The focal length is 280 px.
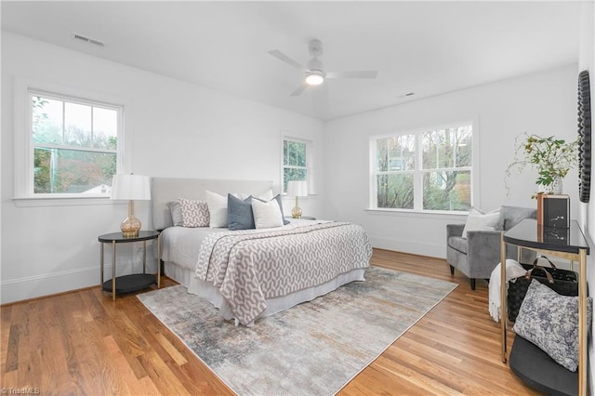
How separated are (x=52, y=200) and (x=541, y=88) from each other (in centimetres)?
597

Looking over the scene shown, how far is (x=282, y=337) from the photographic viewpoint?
2111mm

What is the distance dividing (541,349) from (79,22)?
14.5 ft

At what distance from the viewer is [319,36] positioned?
280 cm

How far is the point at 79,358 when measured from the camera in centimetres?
185

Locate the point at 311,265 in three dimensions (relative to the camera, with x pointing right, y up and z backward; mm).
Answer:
(142, -663, -2756)

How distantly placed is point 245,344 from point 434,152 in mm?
4227

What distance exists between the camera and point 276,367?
176 cm

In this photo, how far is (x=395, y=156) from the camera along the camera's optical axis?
5.22m

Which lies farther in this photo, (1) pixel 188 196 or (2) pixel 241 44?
(1) pixel 188 196

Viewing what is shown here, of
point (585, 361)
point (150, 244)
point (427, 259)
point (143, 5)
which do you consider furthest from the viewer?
point (427, 259)

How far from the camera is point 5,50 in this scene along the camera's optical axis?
2.72 metres

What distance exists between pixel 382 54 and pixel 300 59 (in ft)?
3.06

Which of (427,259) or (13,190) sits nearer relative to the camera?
(13,190)

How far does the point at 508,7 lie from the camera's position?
2346 millimetres

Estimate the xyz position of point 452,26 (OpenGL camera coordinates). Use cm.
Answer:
(145, 161, -262)

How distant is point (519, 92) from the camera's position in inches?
149

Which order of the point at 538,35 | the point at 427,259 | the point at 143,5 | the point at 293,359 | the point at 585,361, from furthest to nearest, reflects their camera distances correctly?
the point at 427,259, the point at 538,35, the point at 143,5, the point at 293,359, the point at 585,361

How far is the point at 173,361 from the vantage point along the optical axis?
182 centimetres

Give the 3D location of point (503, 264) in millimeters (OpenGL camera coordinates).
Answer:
(1308, -422, -1778)

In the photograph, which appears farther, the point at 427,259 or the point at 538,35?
the point at 427,259

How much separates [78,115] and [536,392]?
15.2 ft

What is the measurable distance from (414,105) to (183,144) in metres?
3.81
